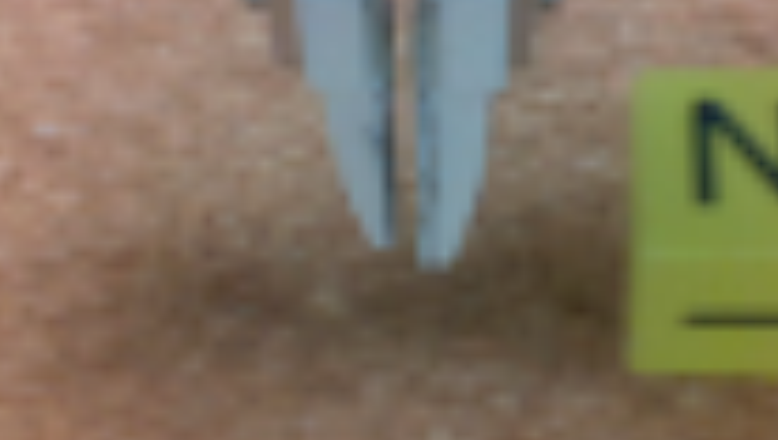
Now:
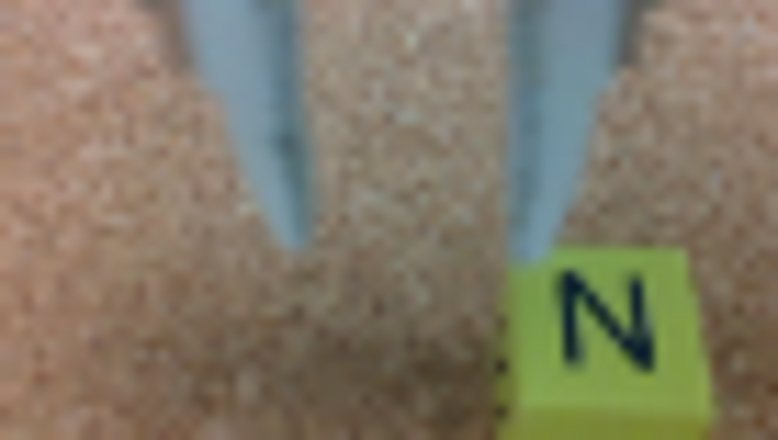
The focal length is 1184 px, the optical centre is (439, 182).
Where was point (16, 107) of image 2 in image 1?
out of view
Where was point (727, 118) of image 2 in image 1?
out of view
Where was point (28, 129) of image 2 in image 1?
out of view
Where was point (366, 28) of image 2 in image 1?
out of view
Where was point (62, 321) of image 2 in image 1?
out of view
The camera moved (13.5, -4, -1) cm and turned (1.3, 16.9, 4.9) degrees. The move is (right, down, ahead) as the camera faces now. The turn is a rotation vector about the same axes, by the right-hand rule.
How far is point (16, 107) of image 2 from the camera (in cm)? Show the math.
Same point in image 1: out of view, so can't triangulate
Estimated depth ≈ 28.2 cm
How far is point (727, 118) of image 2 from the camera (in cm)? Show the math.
Same point in image 1: out of view, so can't triangulate
Estimated depth ≈ 29.5 cm
